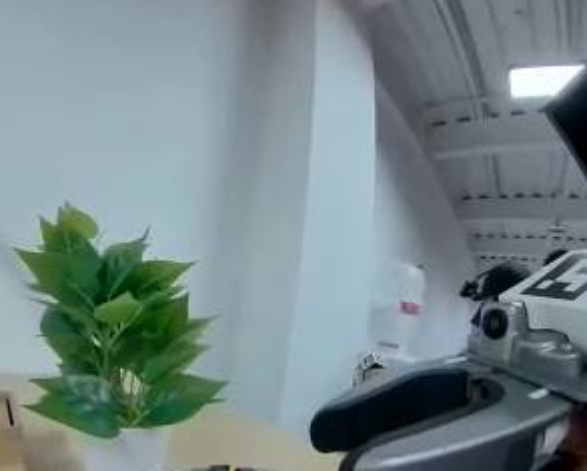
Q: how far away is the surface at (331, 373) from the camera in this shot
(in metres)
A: Around 1.058 metres.
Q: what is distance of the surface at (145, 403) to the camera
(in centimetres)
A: 22.0 centimetres, roughly.
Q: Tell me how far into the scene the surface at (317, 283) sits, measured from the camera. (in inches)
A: It's about 39.7 inches away.
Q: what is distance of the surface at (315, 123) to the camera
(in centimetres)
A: The depth is 108.7 centimetres.
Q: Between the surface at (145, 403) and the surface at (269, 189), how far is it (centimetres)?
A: Looks like 93.8 centimetres.
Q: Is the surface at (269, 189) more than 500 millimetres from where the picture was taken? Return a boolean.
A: True
